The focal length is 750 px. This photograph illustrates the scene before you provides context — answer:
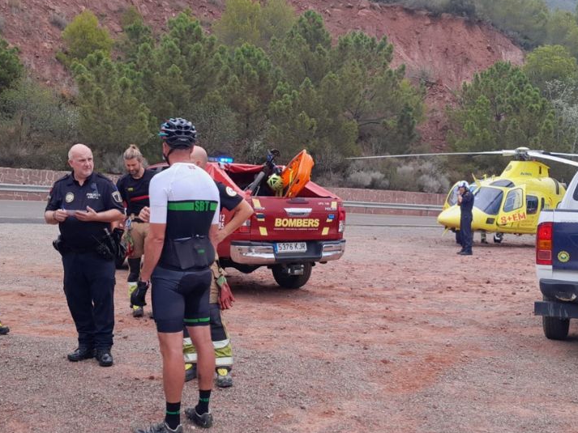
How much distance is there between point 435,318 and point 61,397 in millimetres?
5139

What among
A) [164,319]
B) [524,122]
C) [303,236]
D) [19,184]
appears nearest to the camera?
[164,319]

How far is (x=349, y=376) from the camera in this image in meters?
6.11

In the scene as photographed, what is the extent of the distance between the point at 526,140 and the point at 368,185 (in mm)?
7849

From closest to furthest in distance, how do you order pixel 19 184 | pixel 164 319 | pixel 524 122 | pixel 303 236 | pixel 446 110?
pixel 164 319
pixel 303 236
pixel 19 184
pixel 524 122
pixel 446 110

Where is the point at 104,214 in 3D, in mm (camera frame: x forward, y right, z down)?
(6207, -1526, -20)

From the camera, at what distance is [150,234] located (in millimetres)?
4296

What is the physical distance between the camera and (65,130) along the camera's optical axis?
109 feet

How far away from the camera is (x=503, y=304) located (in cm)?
1028

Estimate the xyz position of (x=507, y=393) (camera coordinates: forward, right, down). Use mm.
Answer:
(5783, 1692, 1377)

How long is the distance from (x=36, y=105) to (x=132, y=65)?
5124mm

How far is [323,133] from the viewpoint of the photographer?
114 feet

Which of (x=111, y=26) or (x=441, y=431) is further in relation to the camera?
(x=111, y=26)

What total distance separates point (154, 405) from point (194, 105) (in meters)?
27.3

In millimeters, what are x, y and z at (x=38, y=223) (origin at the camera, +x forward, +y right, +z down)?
(19672, -6579, 192)

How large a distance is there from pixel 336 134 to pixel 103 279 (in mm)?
29364

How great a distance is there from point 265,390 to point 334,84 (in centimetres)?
2990

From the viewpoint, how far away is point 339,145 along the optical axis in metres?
35.3

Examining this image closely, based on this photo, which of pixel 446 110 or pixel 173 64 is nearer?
pixel 173 64

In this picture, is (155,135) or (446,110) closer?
(155,135)

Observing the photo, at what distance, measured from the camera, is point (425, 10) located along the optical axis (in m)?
63.9

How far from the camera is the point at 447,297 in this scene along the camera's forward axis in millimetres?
10825
